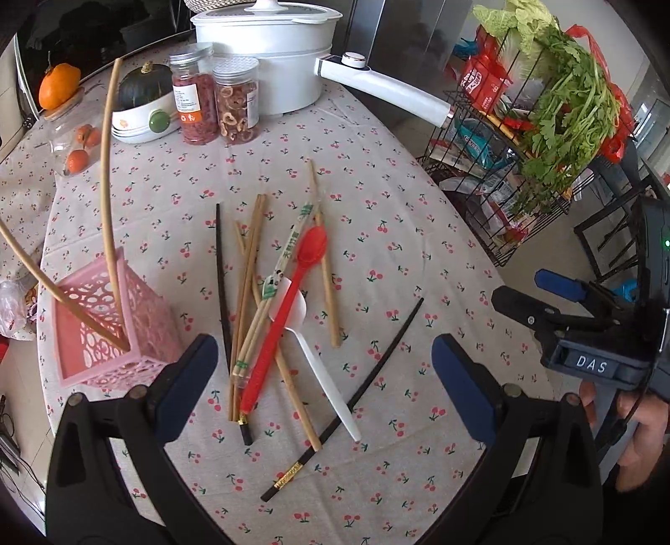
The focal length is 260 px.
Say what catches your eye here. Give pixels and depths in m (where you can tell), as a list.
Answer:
- white spoon (323,373): 0.202 m
- orange (59,86)
- red spoon (289,302): 0.220 m
- long handle (385,88): 0.287 m
- pink lattice basket (111,331)
- squash (145,85): 0.241 m

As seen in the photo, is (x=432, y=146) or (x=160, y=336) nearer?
(x=160, y=336)

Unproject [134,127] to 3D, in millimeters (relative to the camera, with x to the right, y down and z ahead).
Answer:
(-273, -196, 257)

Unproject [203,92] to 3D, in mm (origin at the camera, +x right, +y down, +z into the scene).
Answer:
(-151, -215, 245)

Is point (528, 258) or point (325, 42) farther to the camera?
point (528, 258)

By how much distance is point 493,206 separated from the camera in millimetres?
390

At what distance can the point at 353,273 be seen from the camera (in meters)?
0.257

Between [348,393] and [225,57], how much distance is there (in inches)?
16.01

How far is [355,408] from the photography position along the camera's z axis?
19.5 cm

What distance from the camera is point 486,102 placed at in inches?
11.62

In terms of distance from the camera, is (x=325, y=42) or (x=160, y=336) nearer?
(x=160, y=336)

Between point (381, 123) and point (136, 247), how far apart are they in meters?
0.417

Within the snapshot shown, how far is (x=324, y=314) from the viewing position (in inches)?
9.21

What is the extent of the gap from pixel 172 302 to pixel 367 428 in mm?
212

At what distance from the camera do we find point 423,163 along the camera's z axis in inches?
20.04

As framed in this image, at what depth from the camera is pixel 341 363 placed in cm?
21.4

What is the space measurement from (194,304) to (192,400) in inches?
6.13

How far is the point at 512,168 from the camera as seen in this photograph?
0.322 meters
